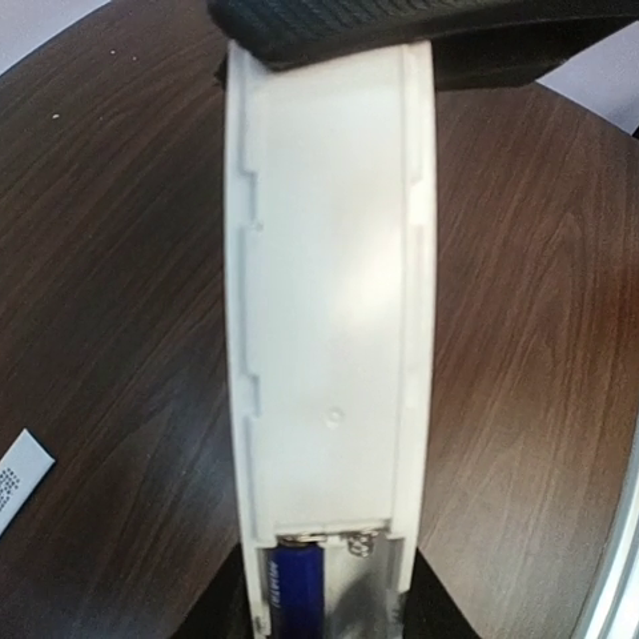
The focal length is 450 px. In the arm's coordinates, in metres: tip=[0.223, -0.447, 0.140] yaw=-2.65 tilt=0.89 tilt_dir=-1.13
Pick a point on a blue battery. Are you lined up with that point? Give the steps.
Blue battery: pixel (297, 566)
Where the gripper would land if it went straight down: (326, 565)
Offset right in the picture: about -0.006 m
Offset up in the picture: about 0.001 m
Picture right, in the arm's axes = (cos(yaw), sin(yaw)) = (cos(-2.65), sin(-2.65)) = (-0.882, -0.472)
Picture up, in the arm's axes = (-sin(yaw), cos(yaw)) = (0.472, -0.882)
Move = offset right * picture right + offset up * picture up = -0.006 * (-0.882, -0.472) + 0.001 * (0.472, -0.882) = (0.006, 0.002) m
Target = tip + move = (0.223, -0.447) + (0.006, 0.002) = (0.229, -0.445) m
Distance to move = sqrt(0.006^2 + 0.002^2) = 0.006 m
Lined up (within 0.02 m)? 0.006 < 0.02, so yes
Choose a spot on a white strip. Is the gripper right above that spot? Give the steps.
White strip: pixel (27, 462)
Where the gripper would land if it went straight down: (326, 565)
Offset right in the picture: about -0.159 m
Offset up in the picture: about 0.033 m
Picture right, in the arm's axes = (cos(yaw), sin(yaw)) = (cos(-2.65), sin(-2.65)) = (-0.882, -0.472)
Picture up, in the arm's axes = (-sin(yaw), cos(yaw)) = (0.472, -0.882)
Move = offset right * picture right + offset up * picture up = -0.159 * (-0.882, -0.472) + 0.033 * (0.472, -0.882) = (0.156, 0.046) m
Target = tip + move = (0.223, -0.447) + (0.156, 0.046) = (0.379, -0.401) m
Distance to move = sqrt(0.156^2 + 0.046^2) = 0.163 m
Lined up (within 0.02 m)? 0.163 >= 0.02, so no
